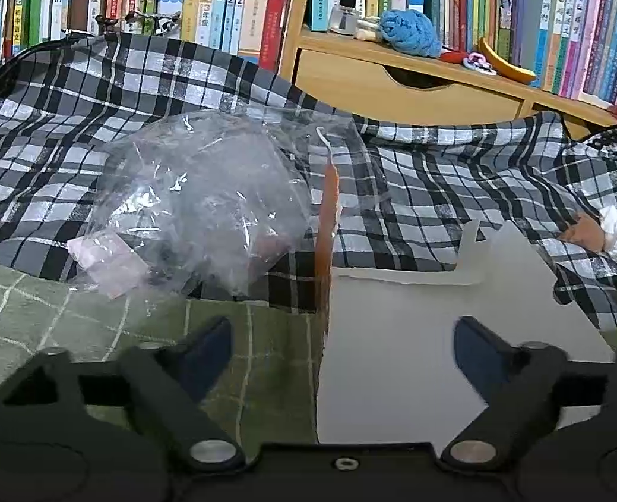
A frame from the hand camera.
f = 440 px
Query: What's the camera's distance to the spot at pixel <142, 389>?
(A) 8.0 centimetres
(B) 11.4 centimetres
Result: A
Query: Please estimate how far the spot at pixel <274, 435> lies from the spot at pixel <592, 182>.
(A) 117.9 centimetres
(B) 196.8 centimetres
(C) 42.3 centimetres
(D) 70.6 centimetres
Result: C
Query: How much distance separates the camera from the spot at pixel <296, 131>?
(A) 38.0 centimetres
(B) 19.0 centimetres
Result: A
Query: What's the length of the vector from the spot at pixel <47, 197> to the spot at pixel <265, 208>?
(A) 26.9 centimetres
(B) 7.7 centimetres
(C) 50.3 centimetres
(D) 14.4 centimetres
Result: D
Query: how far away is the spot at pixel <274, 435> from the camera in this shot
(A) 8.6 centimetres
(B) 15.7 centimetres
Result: B
